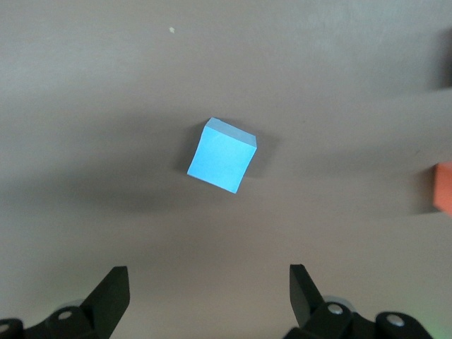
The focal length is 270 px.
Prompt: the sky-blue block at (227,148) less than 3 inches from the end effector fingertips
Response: No

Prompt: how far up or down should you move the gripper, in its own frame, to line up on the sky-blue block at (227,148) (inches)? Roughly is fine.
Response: 3 inches up

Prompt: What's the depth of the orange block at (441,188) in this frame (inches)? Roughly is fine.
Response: Around 13 inches

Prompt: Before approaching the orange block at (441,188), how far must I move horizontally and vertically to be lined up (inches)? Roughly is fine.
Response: 11 inches to the right, 1 inch up

